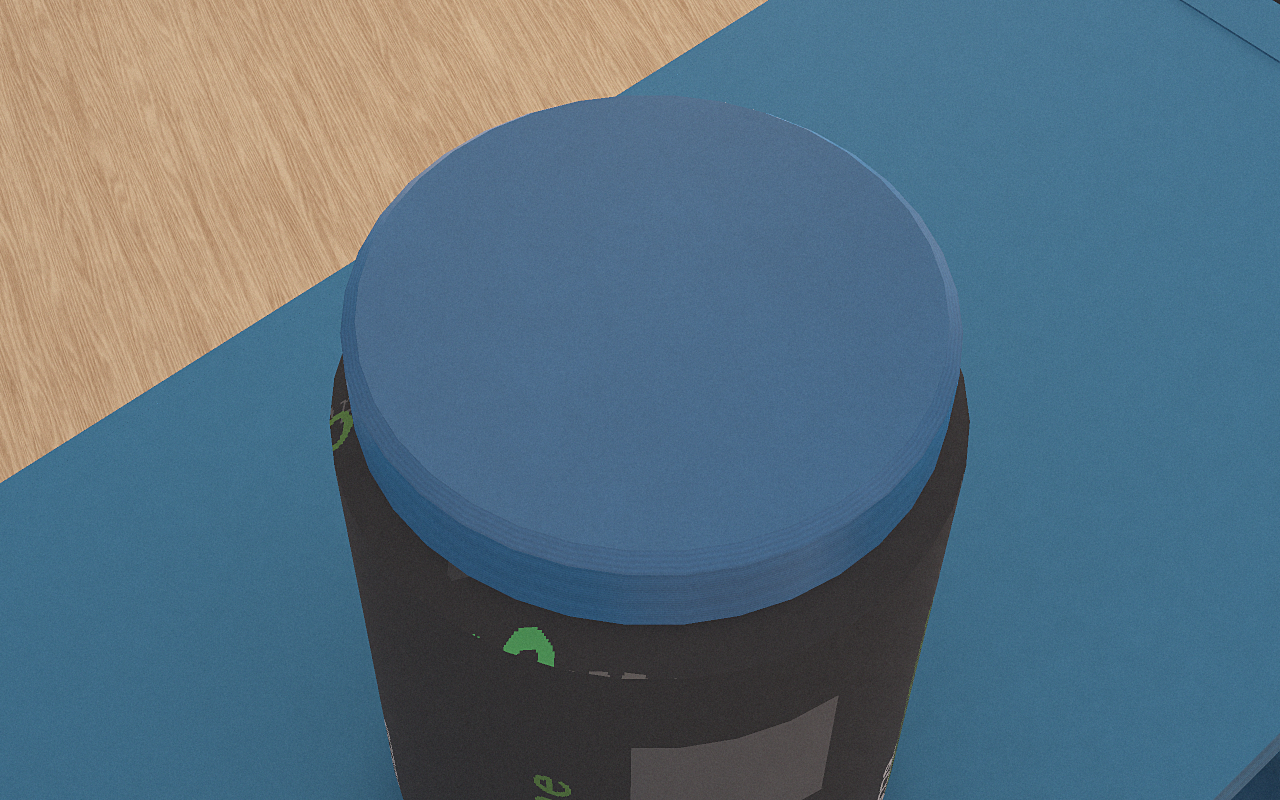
I want to know how far the spot at pixel (1032, 83) is from the camera. Use m. Roughly is fine. Use a full sentence.
The estimated depth of the spot at pixel (1032, 83) from the camera is 0.4 meters.

distance from camera to the spot at pixel (539, 34) (m)? Roughly is fine. Use a full sentence.
From where the picture was taken, the spot at pixel (539, 34) is about 2.9 meters away.

Between the jar @ (648, 458) and the spot at pixel (411, 170), what's closest to the camera? Use a full sentence.
Depth-wise, of the jar @ (648, 458) and the spot at pixel (411, 170), the nearer is the jar @ (648, 458).

Compare the depth of the spot at pixel (268, 294) and the spot at pixel (855, 80). Which is farther? Use a full sentence.
In terms of distance to the camera, between the spot at pixel (268, 294) and the spot at pixel (855, 80) the larger belongs to the spot at pixel (268, 294).

how far the spot at pixel (411, 170) from the jar @ (648, 458)
Use m. Roughly is fine. Use a full sentence.
distance from the spot at pixel (411, 170) to the jar @ (648, 458) is roughly 2.5 meters

